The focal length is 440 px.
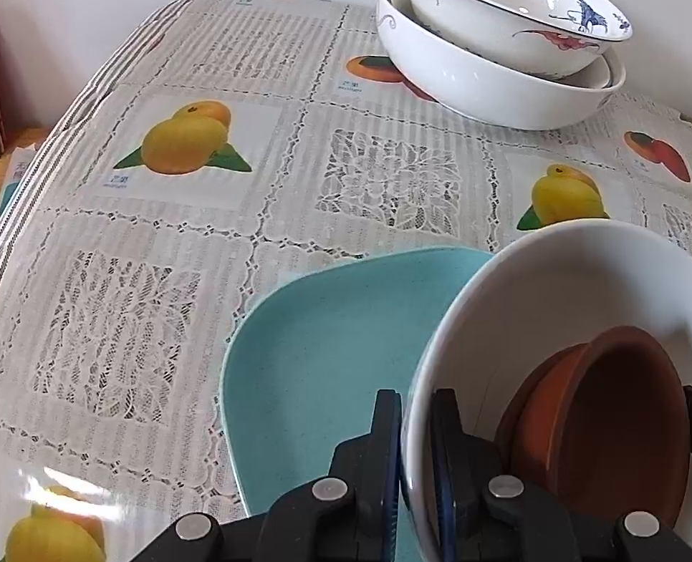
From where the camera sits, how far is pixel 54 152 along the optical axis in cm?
23.9

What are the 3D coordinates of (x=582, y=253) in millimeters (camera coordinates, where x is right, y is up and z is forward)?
(67, 8, 113)

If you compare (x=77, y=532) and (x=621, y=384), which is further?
(x=77, y=532)

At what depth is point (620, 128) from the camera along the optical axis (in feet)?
1.067

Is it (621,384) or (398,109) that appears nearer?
(621,384)

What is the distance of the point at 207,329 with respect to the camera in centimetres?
19.3

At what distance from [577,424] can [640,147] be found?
332 millimetres

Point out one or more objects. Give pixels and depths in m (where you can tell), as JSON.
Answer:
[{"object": "large white bowl", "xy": [478, 80], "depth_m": 0.229}, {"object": "crane-patterned bowl", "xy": [513, 1]}, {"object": "light blue square plate", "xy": [313, 366], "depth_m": 0.179}, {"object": "small brown bowl", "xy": [607, 438], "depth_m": 0.103}]

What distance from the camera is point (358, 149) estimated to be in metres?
0.260

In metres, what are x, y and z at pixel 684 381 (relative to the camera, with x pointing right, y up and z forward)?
(0.113, -0.034, 0.115)

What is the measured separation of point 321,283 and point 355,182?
0.092m

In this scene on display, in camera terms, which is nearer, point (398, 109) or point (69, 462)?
point (69, 462)

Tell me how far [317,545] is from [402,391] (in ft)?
0.385

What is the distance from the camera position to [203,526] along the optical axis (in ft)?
0.222

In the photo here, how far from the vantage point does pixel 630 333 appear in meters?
0.100

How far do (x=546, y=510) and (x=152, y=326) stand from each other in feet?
0.584

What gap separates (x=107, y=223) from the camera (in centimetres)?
21.5

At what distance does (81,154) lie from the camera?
238 mm
